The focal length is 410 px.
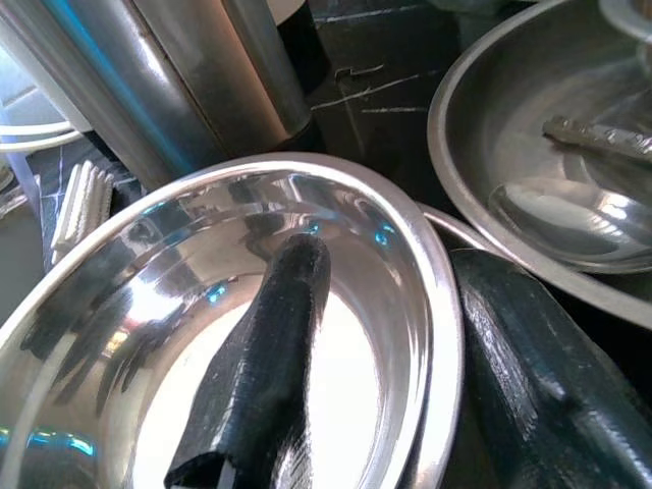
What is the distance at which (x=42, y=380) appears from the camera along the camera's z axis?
131mm

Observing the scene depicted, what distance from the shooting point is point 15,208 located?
0.32 meters

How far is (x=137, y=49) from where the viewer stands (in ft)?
0.59

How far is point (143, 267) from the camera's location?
0.16m

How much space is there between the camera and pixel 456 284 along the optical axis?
0.08 metres

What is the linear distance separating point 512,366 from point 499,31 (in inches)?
6.85

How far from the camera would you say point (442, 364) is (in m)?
0.07

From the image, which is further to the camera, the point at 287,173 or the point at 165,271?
the point at 165,271

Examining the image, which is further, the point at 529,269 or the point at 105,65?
the point at 105,65

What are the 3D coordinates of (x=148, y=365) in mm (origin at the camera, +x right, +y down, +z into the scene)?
(-66, 47, 152)

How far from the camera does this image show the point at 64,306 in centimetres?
14.3

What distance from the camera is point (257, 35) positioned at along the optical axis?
0.658ft

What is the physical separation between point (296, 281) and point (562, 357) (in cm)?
4.5

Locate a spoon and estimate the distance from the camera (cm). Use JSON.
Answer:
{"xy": [555, 214], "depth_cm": 14.5}

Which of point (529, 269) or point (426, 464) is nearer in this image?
point (426, 464)

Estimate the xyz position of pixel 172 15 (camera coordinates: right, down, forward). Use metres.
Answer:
(-0.067, -0.098, 0.178)

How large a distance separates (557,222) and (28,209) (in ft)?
1.16

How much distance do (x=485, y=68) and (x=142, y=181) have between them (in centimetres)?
19.4
